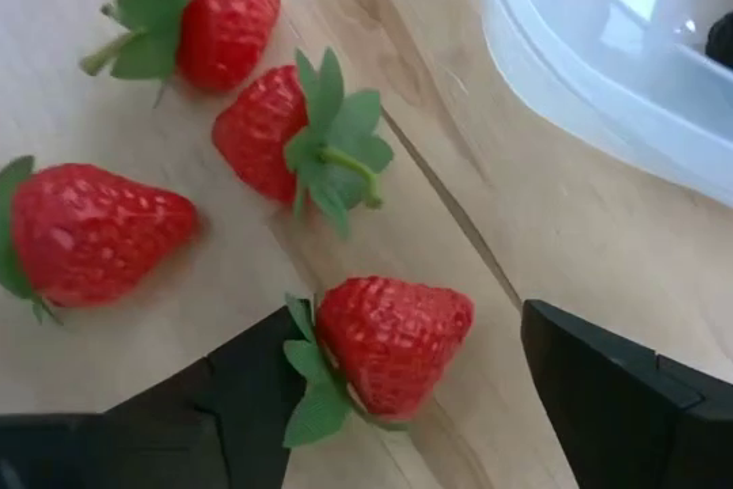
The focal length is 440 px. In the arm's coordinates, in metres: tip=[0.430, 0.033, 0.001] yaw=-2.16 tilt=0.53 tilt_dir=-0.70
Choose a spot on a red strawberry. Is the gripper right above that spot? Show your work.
Red strawberry: at (394, 325)
Going straight down, the gripper lands at: (431, 318)
Error right in the image ≈ -0.010 m
Error up in the image ≈ -0.001 m
Image right, in the arm's axes = (cos(yaw), sin(yaw)) = (cos(-2.16), sin(-2.16)) = (-0.556, -0.831)
Image up, in the arm's axes = (-sin(yaw), cos(yaw)) = (0.831, -0.556)
Move = error right · image right + error up · image up = -0.010 · (-0.556, -0.831) + (-0.001) · (0.831, -0.556) = (0.005, 0.009) m
Goal = tip + move = (0.430, 0.033) + (0.005, 0.009) = (0.435, 0.042) m
Distance to move = √(0.005² + 0.009²) = 0.010 m
Lined up (within 0.02 m)? 0.010 < 0.02, so yes
